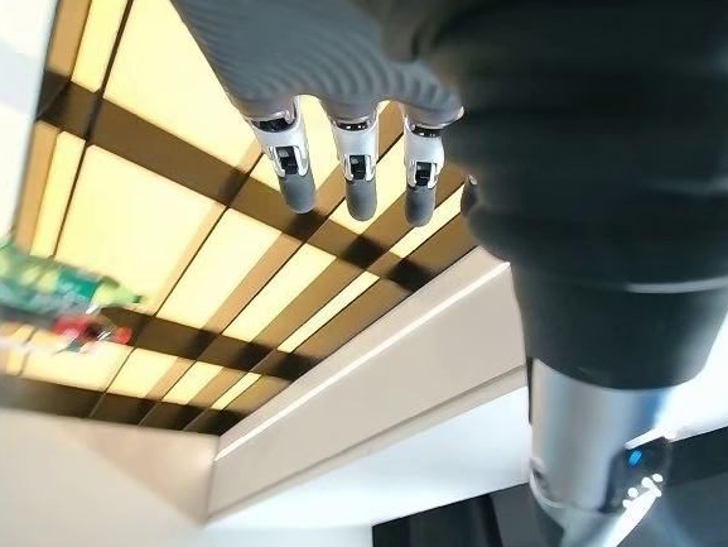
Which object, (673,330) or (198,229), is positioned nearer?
(673,330)

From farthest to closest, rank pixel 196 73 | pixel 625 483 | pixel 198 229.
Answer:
pixel 198 229 > pixel 196 73 > pixel 625 483

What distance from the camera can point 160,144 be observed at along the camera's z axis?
0.663 m

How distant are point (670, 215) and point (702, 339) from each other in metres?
0.024

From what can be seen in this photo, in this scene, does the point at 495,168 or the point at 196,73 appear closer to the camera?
the point at 495,168

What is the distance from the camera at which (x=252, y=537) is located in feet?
4.124

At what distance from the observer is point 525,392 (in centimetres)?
62.8

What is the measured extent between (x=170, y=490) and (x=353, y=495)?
22.31 inches

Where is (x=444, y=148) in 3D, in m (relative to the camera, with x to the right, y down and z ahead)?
(0.015, -0.022, 0.072)

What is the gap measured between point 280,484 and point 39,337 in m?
0.628

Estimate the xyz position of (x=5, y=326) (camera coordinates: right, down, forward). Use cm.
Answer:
(-62.5, 9.5, 72.2)

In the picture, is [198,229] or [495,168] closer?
[495,168]

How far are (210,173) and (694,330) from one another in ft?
2.431

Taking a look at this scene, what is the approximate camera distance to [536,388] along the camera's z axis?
81mm

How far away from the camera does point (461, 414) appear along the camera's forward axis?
680 mm

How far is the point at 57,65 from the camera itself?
20.78 inches

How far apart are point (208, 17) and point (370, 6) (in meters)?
0.034

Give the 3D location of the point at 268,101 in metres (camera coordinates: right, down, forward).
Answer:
(-0.025, -0.044, 0.108)

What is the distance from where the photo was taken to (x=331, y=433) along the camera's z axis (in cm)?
93.8

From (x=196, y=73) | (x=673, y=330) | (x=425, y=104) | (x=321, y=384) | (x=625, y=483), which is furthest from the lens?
(x=321, y=384)

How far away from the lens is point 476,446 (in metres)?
0.842

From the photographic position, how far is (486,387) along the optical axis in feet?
2.165

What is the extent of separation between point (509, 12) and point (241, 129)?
693 mm
